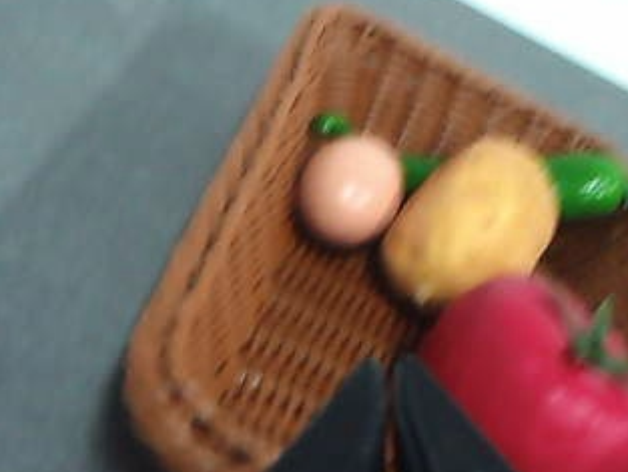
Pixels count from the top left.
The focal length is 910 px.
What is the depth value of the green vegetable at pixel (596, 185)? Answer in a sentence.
The depth of the green vegetable at pixel (596, 185) is 0.430 metres.
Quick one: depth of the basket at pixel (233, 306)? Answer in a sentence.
Along the camera's viewing axis, the basket at pixel (233, 306) is 0.307 metres out.
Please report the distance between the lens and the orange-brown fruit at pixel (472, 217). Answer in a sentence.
The distance between the lens and the orange-brown fruit at pixel (472, 217) is 0.343 metres.
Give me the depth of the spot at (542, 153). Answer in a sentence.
In this image, the depth of the spot at (542, 153) is roughly 0.462 metres.
